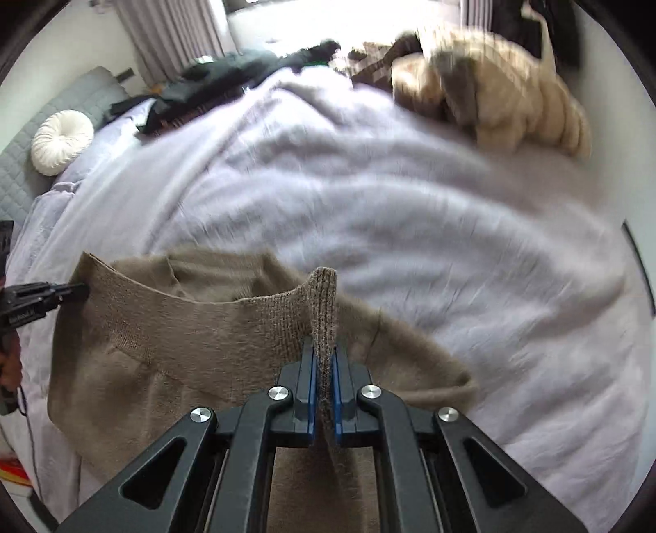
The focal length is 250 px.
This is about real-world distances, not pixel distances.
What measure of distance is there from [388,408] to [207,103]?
26.94 inches

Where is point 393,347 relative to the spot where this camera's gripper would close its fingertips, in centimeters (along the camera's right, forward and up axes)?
(4.3, 2.2, -0.5)

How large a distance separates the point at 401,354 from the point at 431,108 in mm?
364

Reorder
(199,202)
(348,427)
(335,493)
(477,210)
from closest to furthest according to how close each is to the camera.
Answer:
(348,427), (335,493), (477,210), (199,202)

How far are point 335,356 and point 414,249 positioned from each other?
0.460 feet

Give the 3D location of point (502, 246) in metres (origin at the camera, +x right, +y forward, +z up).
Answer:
(0.161, 0.185, 0.031)

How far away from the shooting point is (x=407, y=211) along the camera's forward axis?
21.7 cm

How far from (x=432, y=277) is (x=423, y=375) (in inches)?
3.50

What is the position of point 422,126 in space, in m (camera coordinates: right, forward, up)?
(0.152, 0.311, 0.236)

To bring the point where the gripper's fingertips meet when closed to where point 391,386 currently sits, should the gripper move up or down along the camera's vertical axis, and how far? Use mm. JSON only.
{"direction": "down", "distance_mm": 29}

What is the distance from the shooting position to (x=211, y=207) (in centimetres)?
28.9

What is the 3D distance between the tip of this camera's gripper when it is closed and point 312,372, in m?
0.037

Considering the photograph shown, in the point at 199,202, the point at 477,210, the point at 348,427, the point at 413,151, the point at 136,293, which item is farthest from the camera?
the point at 199,202

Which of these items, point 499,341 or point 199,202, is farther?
point 199,202

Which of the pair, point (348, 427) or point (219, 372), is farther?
point (219, 372)

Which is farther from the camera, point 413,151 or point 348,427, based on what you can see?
point 413,151

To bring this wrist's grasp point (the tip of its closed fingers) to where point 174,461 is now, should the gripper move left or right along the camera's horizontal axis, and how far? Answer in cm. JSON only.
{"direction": "left", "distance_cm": 4.6}

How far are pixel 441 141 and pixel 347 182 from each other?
161mm

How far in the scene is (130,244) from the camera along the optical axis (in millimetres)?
297

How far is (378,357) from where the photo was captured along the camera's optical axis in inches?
6.02

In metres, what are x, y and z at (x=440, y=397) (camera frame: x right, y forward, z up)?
(0.071, 0.129, -0.070)

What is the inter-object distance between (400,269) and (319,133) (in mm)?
231

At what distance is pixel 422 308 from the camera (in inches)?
7.50

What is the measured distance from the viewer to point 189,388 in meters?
0.169

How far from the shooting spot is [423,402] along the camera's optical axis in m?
0.131

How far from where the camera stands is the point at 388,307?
0.197 m

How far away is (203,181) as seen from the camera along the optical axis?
0.340 m
